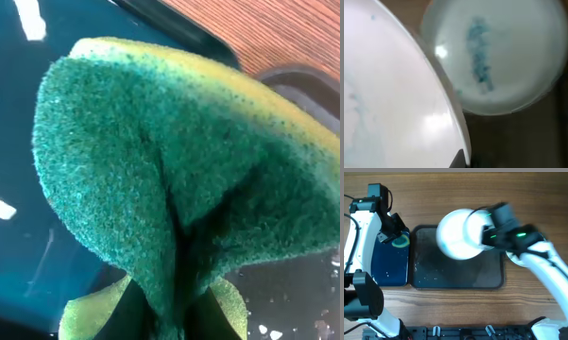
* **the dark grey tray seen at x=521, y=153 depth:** 26.3cm
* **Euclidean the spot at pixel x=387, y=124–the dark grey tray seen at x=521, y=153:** 20.8cm
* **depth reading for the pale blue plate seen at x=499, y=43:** 27.5cm
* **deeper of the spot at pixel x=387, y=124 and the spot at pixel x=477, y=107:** the spot at pixel x=477, y=107
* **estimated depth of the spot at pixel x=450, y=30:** 30.1cm
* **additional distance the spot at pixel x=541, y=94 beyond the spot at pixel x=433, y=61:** 16.6cm
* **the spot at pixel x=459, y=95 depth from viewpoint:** 29.3cm
